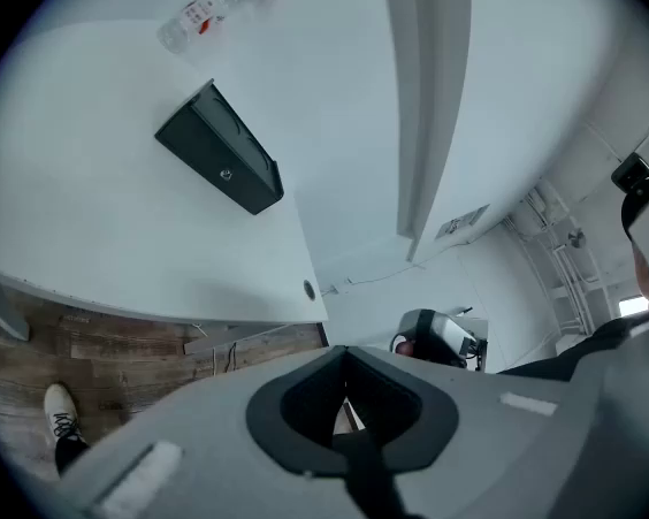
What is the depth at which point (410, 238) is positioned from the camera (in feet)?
4.676

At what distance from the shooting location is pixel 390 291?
1873 millimetres

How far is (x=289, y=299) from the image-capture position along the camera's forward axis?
1.214 feet

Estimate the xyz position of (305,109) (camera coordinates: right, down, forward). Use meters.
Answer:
(-0.072, -0.497, 0.478)

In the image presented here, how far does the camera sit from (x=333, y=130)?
0.567 m

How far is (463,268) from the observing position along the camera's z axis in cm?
166.1

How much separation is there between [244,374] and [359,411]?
7.2cm

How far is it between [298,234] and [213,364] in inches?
40.89

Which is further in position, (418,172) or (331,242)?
(331,242)

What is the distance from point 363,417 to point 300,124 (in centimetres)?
72.6

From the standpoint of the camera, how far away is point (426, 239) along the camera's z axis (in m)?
1.321

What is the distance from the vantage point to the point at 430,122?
54.1 centimetres

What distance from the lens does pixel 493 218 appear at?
4.410 feet

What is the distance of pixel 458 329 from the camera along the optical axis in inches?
5.12

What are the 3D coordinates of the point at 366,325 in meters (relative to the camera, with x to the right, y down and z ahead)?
(0.473, 0.752, 1.861)

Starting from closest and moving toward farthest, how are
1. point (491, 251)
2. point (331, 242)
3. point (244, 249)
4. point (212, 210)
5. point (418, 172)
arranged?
point (212, 210) < point (244, 249) < point (418, 172) < point (331, 242) < point (491, 251)

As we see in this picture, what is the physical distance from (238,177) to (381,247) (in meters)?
1.467

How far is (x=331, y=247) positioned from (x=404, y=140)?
886 millimetres

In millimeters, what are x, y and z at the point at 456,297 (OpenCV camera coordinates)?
(1476, 424, 1609)

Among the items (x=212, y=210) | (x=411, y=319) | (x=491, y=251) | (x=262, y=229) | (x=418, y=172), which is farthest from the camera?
(x=491, y=251)

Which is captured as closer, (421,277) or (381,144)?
(381,144)

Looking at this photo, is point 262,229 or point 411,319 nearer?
point 411,319

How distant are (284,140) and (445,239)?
1.643 metres
